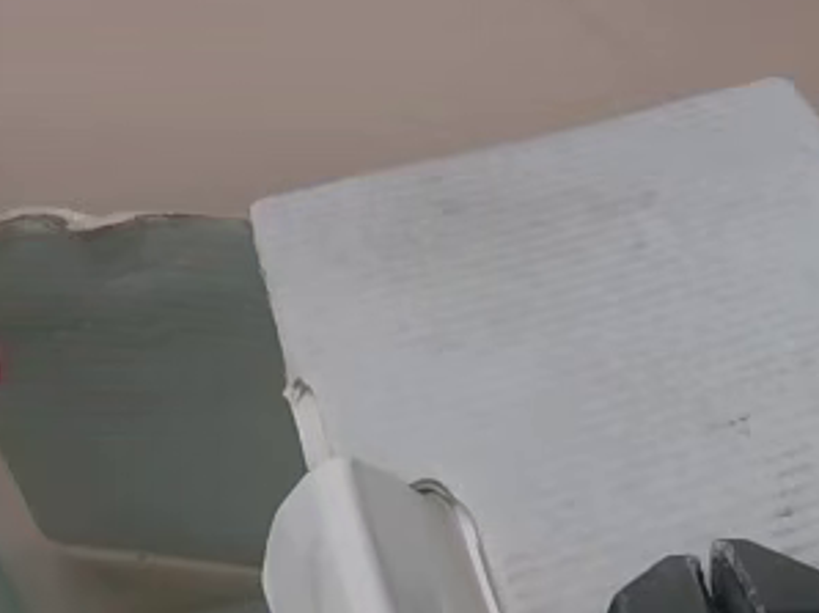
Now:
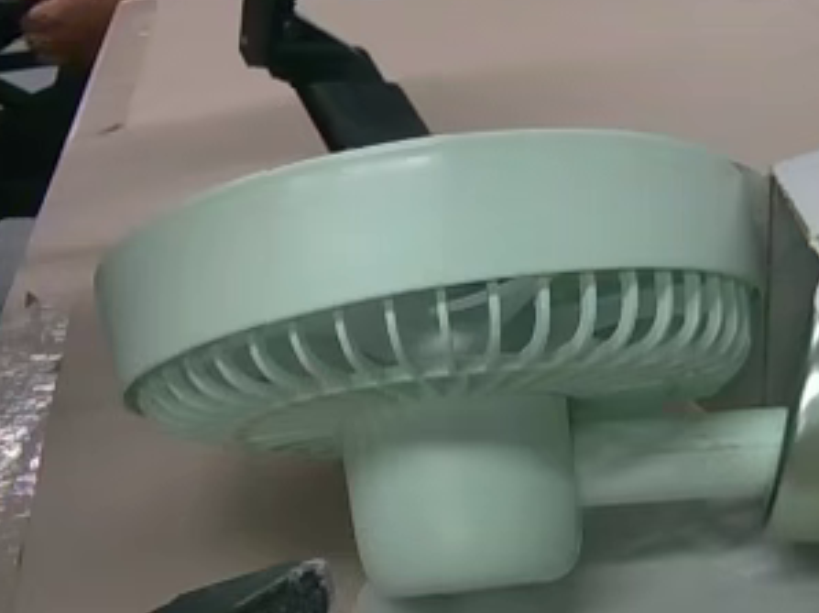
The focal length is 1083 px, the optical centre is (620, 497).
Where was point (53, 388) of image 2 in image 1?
out of view
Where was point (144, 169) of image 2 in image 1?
out of view
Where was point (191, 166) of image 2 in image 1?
out of view
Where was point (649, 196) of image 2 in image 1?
moved
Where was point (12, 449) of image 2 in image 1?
out of view
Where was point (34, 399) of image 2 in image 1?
out of view
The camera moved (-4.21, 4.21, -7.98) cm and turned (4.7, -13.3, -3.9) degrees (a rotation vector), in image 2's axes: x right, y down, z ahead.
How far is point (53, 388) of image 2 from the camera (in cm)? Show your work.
Same point in image 1: out of view, so can't triangulate
Estimated depth ≈ 32.8 cm
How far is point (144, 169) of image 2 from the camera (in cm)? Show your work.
Same point in image 1: out of view, so can't triangulate
Estimated depth ≈ 45.9 cm
